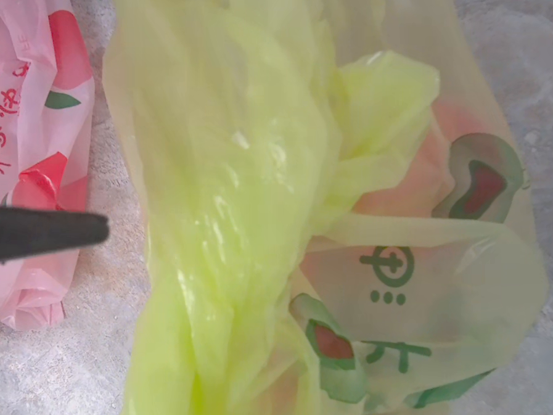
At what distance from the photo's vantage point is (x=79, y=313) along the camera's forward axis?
258 mm

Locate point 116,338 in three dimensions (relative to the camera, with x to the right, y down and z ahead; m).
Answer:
(-0.106, 0.082, 0.255)

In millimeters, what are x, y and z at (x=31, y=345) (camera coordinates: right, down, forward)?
(-171, 90, 254)

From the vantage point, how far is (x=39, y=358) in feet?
0.827

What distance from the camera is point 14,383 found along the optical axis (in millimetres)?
249

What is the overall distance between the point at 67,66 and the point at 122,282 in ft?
0.453

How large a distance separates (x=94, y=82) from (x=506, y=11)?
9.70 inches

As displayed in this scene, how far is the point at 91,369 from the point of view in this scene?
251mm

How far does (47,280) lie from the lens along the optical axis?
0.741 feet

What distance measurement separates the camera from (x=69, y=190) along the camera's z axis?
0.792 ft

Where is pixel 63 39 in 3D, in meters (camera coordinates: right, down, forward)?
(-0.143, -0.106, 0.264)

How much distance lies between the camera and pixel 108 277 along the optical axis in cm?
26.3

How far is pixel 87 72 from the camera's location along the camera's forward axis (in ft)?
0.866

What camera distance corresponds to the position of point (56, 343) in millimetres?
254
